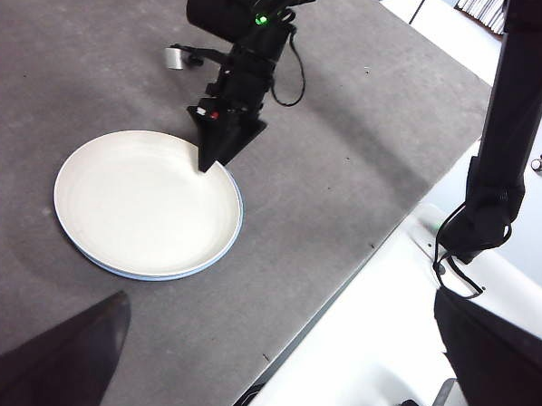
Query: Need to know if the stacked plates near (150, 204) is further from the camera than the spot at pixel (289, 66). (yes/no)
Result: no
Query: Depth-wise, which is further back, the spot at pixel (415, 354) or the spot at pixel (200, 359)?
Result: the spot at pixel (415, 354)
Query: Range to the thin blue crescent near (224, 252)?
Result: 18.9 in
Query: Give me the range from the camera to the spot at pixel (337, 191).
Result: 24.1 in
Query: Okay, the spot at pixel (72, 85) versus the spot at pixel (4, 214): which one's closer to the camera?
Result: the spot at pixel (4, 214)
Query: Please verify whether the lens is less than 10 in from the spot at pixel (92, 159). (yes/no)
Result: no
